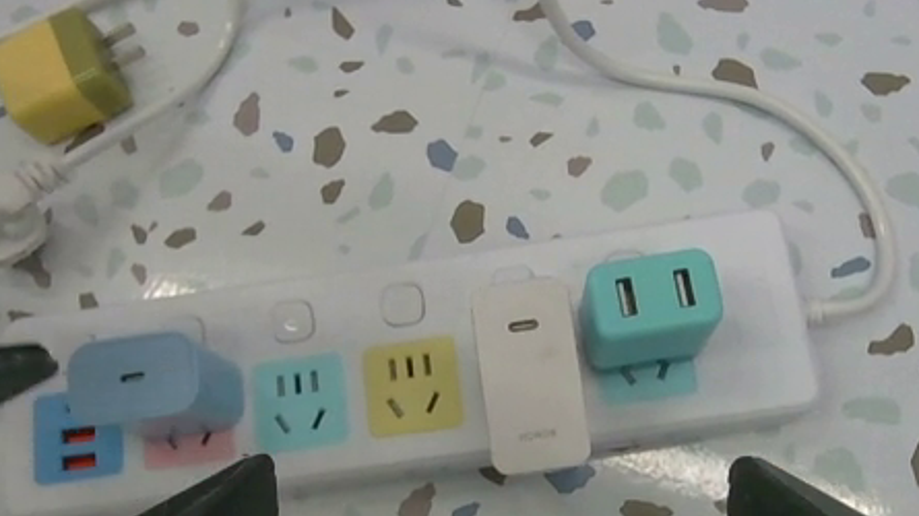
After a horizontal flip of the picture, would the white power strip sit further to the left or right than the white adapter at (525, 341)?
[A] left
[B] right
A

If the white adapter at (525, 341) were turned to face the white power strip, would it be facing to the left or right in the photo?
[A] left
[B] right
B

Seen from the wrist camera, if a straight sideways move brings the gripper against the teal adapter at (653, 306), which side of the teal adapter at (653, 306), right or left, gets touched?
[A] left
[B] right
A

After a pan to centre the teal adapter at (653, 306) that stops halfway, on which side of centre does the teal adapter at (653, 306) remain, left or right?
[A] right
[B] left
A

